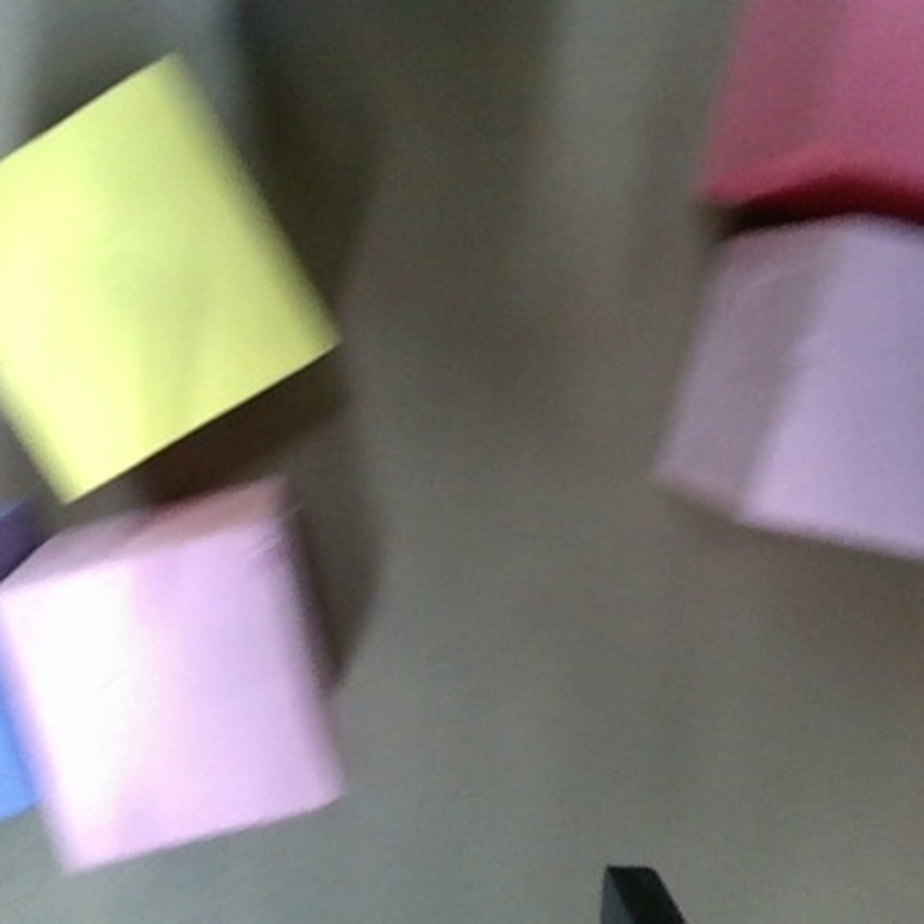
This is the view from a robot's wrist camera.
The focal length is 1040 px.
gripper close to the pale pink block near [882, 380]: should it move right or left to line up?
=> right
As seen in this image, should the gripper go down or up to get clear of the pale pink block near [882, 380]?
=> down
